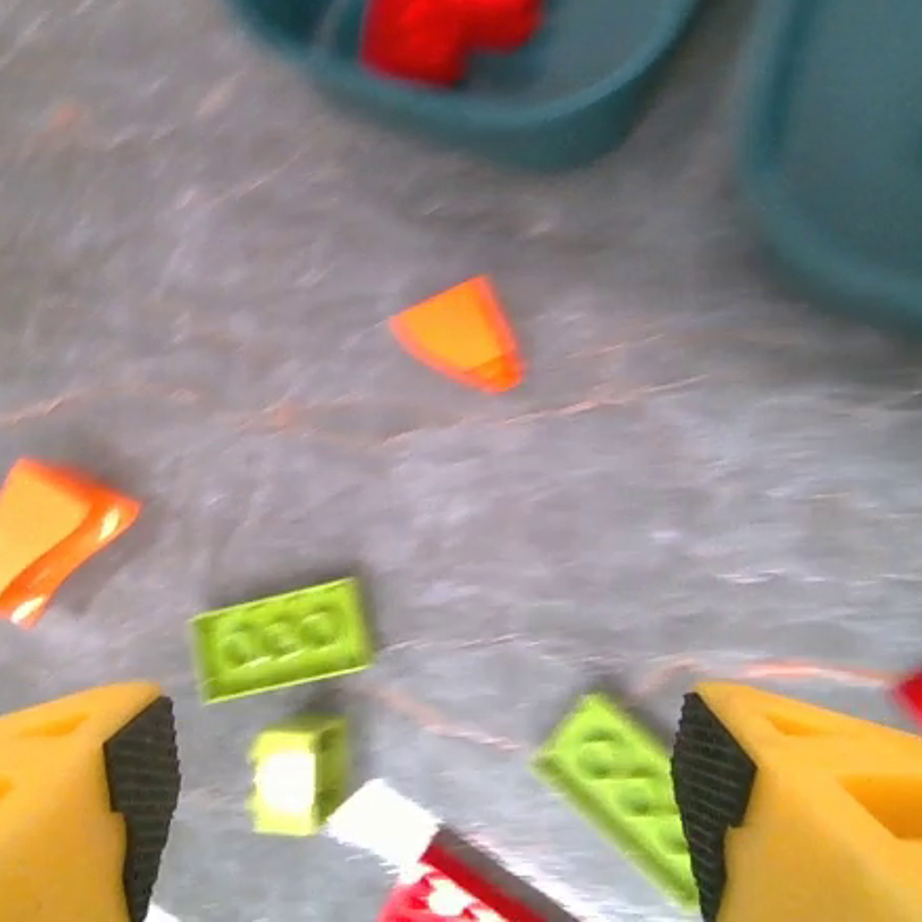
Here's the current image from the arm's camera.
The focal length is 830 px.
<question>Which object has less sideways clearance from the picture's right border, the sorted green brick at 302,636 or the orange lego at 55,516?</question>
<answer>the sorted green brick</answer>
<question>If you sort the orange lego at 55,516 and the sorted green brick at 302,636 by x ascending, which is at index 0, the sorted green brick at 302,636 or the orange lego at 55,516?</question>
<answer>the orange lego</answer>
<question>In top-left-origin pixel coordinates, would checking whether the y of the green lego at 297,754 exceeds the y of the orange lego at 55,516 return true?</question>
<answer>yes</answer>
